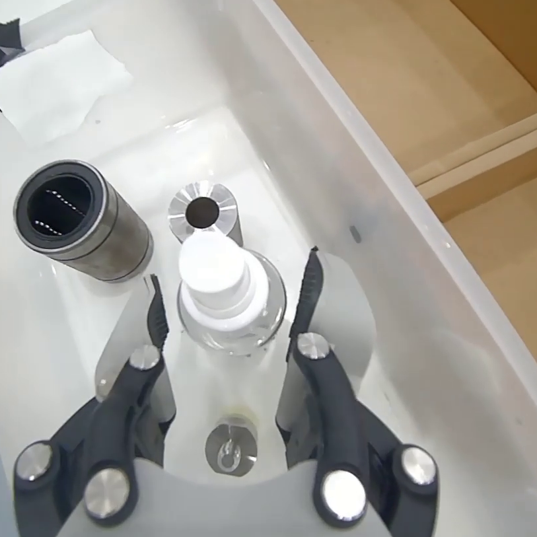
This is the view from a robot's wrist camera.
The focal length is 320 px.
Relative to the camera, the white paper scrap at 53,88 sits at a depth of 17.5 centimeters.
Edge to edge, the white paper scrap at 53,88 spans 4.5 centimeters.
